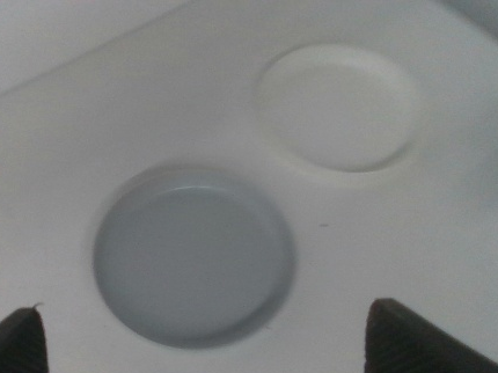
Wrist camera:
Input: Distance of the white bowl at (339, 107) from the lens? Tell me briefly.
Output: 0.607 m or so.
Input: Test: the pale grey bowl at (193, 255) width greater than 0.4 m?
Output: no
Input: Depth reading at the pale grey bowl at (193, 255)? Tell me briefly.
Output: Maybe 0.501 m.
